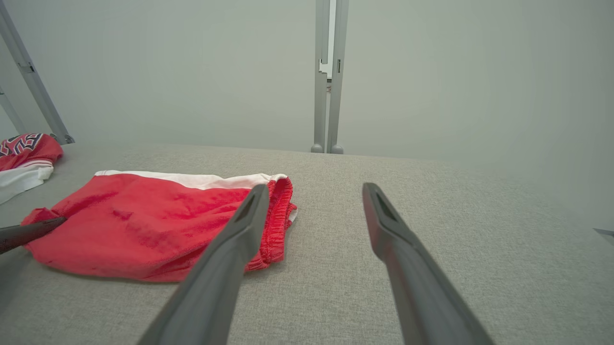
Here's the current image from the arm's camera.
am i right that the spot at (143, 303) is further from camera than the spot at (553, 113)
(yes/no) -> no
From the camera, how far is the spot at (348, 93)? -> 0.71 m
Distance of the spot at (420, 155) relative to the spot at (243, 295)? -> 0.72 m
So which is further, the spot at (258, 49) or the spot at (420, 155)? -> the spot at (420, 155)
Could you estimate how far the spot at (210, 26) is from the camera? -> 0.65 m
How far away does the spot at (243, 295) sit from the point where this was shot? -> 0.22 m
